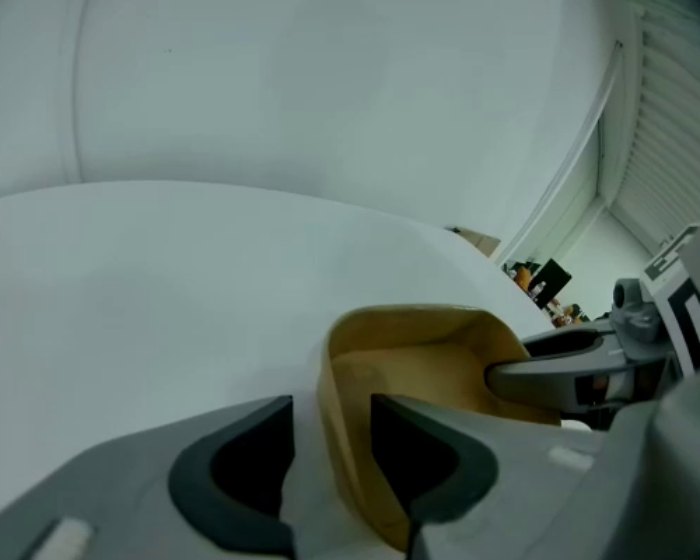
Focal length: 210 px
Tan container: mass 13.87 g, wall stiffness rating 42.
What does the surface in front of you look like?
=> It is a smooth, plain white surface with a curved far edge.
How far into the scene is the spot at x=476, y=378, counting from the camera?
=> The spot at x=476, y=378 sits about 14.3 centimetres away.
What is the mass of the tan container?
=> 13.87 g
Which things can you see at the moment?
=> I can see an open tan container, a white surface, my gripper fingers, another grey gripper with a black-and-white marker, a pale wall and some background clutter.
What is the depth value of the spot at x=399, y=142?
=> Around 45.0 centimetres.
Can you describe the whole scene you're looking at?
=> Your two dark-tipped gripper fingers reach in from the bottom of the view, over a white surface and an open tan container. Another grey gripper is at the container's right side. Behind them are a pale wall and, off to the right, some clutter under a ribbed white ceiling or wall.
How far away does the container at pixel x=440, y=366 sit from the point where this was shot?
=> It's about 14.2 centimetres away.
